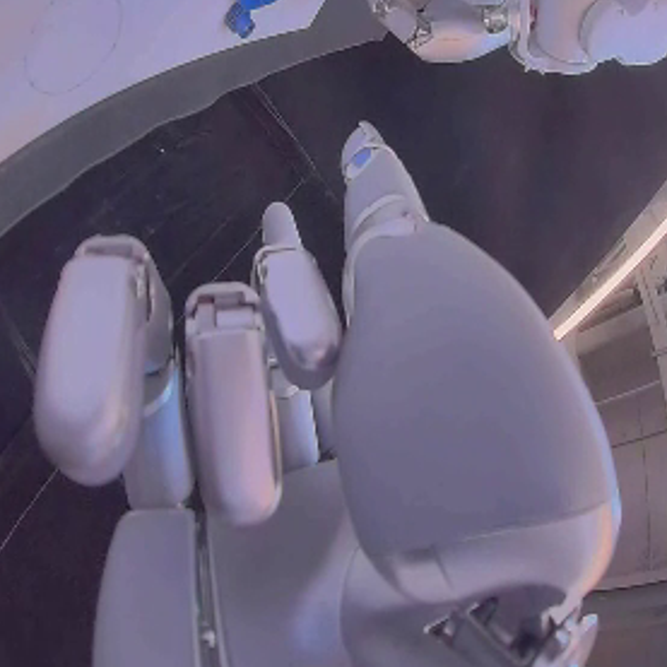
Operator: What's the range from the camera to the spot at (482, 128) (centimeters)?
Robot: 88.0
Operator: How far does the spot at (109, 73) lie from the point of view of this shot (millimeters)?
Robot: 164
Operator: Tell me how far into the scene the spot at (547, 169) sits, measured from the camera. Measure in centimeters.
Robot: 89.9
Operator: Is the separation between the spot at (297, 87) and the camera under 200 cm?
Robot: yes
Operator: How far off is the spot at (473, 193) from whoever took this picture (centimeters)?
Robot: 99.8
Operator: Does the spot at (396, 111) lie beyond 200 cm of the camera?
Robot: no
